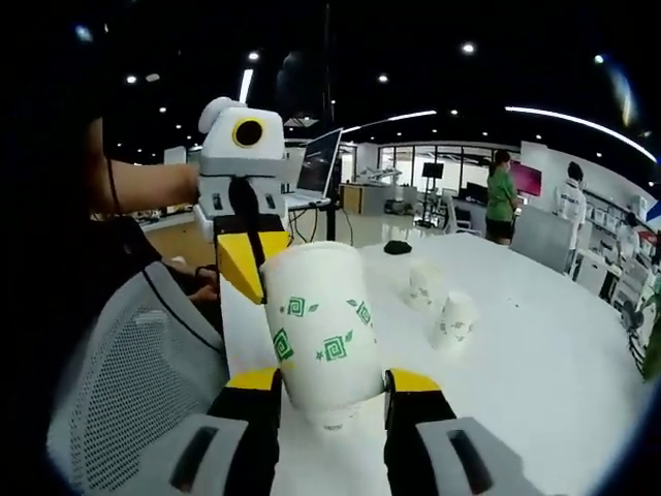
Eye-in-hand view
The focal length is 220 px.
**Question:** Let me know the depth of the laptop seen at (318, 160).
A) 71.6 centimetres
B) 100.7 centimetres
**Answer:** A) 71.6 centimetres

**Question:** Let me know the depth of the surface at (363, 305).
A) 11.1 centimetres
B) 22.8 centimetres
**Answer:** A) 11.1 centimetres

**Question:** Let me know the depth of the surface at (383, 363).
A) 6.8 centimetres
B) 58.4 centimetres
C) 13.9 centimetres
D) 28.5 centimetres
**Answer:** D) 28.5 centimetres

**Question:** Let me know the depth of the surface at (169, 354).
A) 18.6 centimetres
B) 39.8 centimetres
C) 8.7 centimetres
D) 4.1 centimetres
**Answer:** A) 18.6 centimetres

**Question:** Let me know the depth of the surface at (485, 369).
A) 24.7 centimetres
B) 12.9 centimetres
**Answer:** A) 24.7 centimetres

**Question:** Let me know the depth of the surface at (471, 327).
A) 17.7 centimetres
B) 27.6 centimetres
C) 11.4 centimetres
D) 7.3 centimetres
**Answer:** B) 27.6 centimetres

